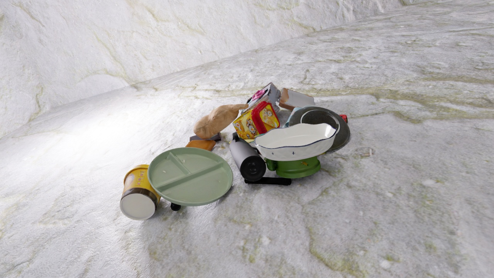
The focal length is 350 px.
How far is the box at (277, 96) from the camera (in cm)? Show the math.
Opposite edges: (246, 102), (313, 98)
Actual size parallel to the image plane ~ 25.0 cm
Size in the image = sqrt((313 - 246)**2 + (102 - 98)**2) = 67 px
Depth = focal length * actual size / size in the image = 350 * 25.0 / 67 = 130.6 cm
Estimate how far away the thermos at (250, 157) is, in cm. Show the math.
Opposite edges: (232, 134), (262, 177)
Actual size parallel to the image plane ~ 14.7 cm
Size in the image = sqrt((262 - 232)**2 + (177 - 134)**2) = 52 px
Depth = focal length * actual size / size in the image = 350 * 14.7 / 52 = 98.9 cm
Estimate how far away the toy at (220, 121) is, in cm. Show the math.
Opposite edges: (198, 136), (245, 103)
Actual size parallel to the image plane ~ 20.3 cm
Size in the image = sqrt((245 - 198)**2 + (136 - 103)**2) = 57 px
Depth = focal length * actual size / size in the image = 350 * 20.3 / 57 = 124.6 cm
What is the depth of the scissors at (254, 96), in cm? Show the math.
Opposite edges: (240, 112), (266, 89)
Actual size parallel to the image plane ~ 12.6 cm
Size in the image = sqrt((266 - 240)**2 + (112 - 89)**2) = 35 px
Depth = focal length * actual size / size in the image = 350 * 12.6 / 35 = 126.0 cm
